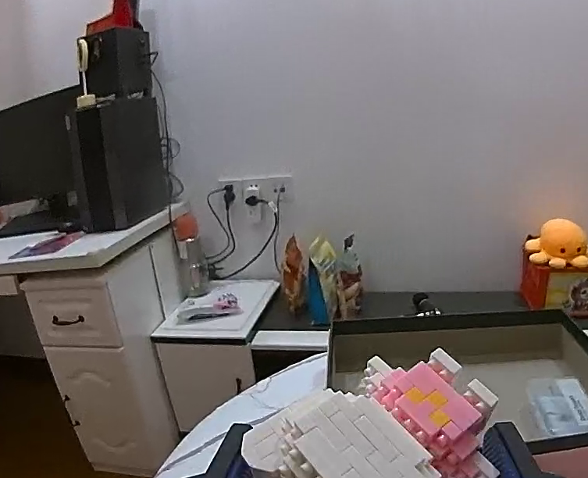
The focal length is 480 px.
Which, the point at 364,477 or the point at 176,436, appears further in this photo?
the point at 176,436

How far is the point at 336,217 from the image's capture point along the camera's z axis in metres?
1.50

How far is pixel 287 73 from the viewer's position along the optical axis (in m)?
1.42

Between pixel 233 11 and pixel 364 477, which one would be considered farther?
pixel 233 11

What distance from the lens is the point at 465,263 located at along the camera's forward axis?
57.24 inches

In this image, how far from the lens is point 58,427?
159.3cm

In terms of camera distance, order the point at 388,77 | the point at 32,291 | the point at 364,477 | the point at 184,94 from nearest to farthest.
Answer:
the point at 364,477
the point at 32,291
the point at 388,77
the point at 184,94

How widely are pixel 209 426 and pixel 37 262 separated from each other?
92.1 cm

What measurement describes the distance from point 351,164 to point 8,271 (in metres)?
1.05

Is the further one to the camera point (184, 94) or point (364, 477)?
point (184, 94)

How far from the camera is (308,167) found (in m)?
1.49

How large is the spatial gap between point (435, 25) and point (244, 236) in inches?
35.01

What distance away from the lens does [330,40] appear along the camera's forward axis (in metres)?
1.37

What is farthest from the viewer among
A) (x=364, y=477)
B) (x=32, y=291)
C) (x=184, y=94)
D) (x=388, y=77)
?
(x=184, y=94)

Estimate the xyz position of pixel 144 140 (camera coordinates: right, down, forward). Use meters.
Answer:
(-0.459, -0.304, 1.401)

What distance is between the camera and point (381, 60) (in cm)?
135.1

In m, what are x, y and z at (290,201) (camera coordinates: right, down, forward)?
(-0.014, -0.120, 1.525)

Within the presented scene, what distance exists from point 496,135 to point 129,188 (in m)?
1.08

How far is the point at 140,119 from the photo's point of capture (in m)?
1.38

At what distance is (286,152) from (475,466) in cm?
143.7

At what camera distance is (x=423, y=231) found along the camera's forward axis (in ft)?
4.78

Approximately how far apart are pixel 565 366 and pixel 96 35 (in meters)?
1.37

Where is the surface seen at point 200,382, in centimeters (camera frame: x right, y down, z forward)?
(-27.8, 40.2, 132.9)
